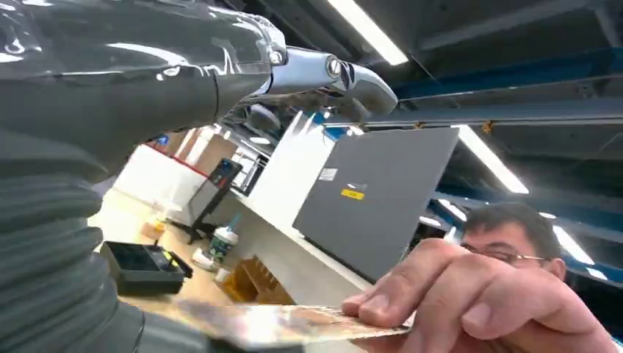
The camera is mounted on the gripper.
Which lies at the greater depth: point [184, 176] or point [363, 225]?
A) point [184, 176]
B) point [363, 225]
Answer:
A) point [184, 176]
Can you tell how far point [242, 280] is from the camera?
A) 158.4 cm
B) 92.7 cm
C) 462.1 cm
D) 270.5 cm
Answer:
B) 92.7 cm
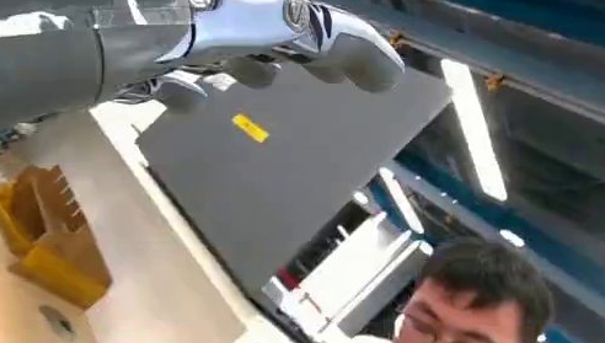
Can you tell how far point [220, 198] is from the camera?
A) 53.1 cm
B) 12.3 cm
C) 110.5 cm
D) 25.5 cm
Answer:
A) 53.1 cm
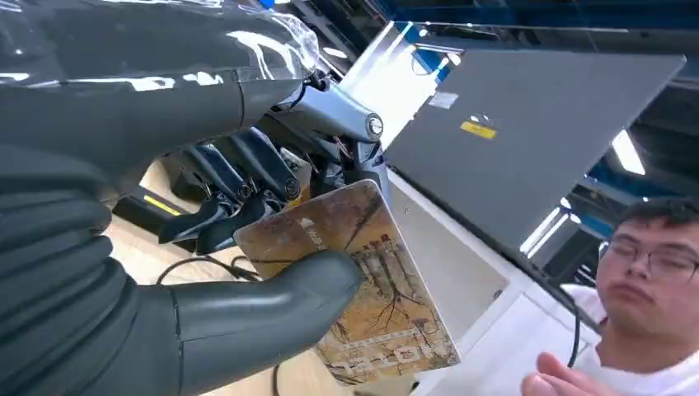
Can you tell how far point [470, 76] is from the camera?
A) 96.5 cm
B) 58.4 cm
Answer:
B) 58.4 cm
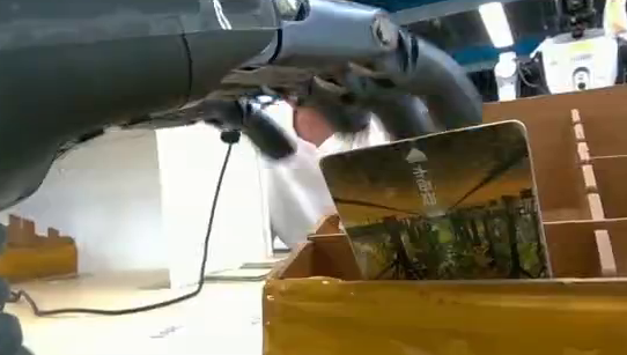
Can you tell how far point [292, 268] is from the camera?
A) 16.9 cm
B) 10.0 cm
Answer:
A) 16.9 cm
